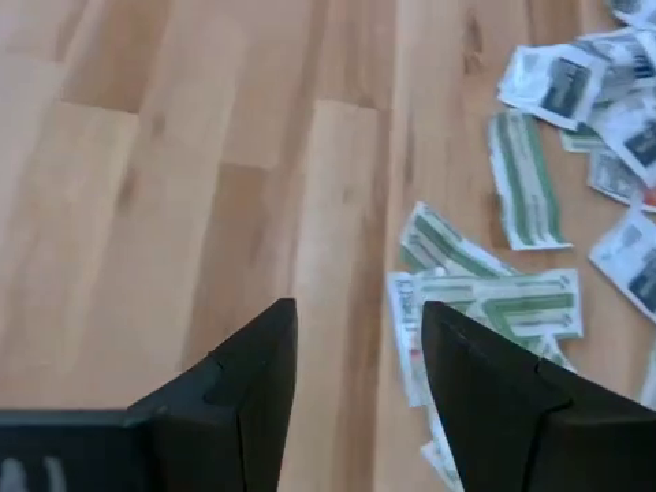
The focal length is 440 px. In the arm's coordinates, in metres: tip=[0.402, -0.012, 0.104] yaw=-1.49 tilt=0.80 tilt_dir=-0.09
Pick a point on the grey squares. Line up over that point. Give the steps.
Grey squares: pixel (641, 264)
Where the gripper would land: (311, 382)
Error right in the image ≈ 0.181 m
Error up in the image ≈ 0.066 m
Image right, in the arm's axes = (cos(yaw), sin(yaw)) = (cos(-1.49), sin(-1.49)) = (0.081, -0.997)
Image up, in the arm's axes = (-sin(yaw), cos(yaw)) = (0.997, 0.081)
Move = error right · image right + error up · image up = 0.181 · (0.081, -0.997) + 0.066 · (0.997, 0.081) = (0.080, -0.175) m
Target = tip + move = (0.402, -0.012) + (0.080, -0.175) = (0.482, -0.187) m
Distance to move = √(0.080² + (-0.175)²) = 0.192 m
Lined up before the move (within 0.02 m)? 0.192 ≥ 0.02, so no
